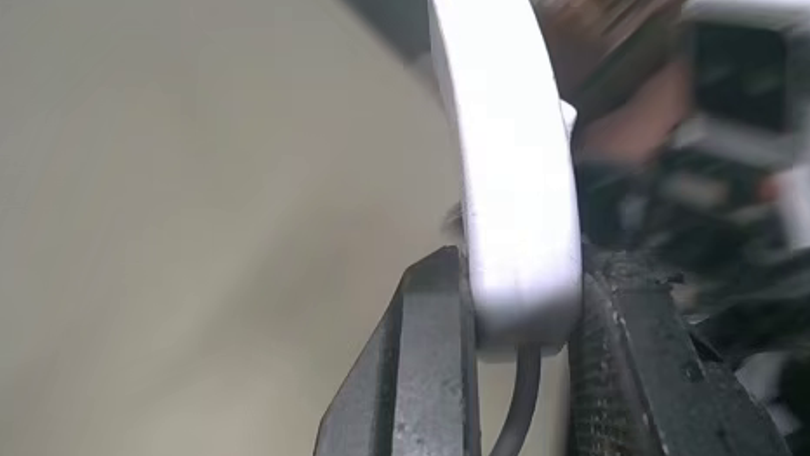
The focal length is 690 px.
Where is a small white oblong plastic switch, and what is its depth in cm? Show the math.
Position in the image: (491, 61)
Edge pixels: (464, 162), (568, 145)
Size in the image = sqrt((568 - 464)^2 + (162 - 145)^2) = 105 px
Physical size ≈ 1.4 cm
Distance = focal length * physical size / size in the image = 690 * 1.4 / 105 = 9.2 cm
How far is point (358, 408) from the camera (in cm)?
6.9
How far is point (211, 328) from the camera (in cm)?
26.3
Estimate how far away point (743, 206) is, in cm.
23.8
